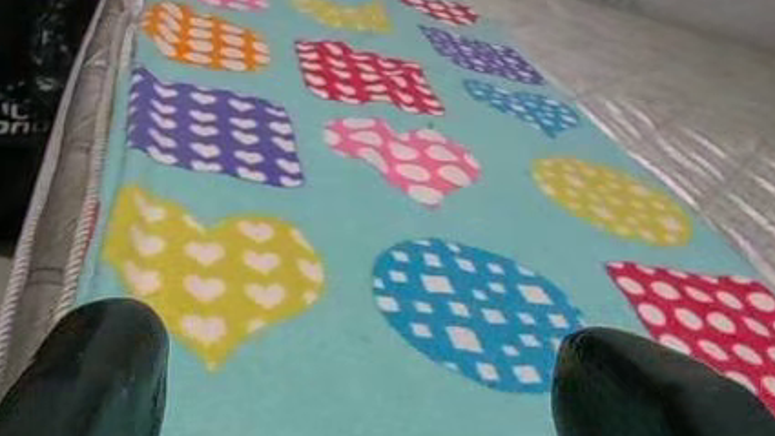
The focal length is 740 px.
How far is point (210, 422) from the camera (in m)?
0.291
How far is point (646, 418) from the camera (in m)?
0.077
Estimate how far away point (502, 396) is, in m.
0.356
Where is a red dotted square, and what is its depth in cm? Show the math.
Pixel: (343, 75)
Endpoints: (300, 64), (431, 88)
Span in the image = √((431 - 300)² + (88 - 64)²) = 133 px
Real span ≈ 12.8 cm
Depth = focal length × real span / span in the image = 740 × 12.8 / 133 = 71.2 cm
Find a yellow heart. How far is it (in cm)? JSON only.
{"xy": [243, 276], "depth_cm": 37.6}
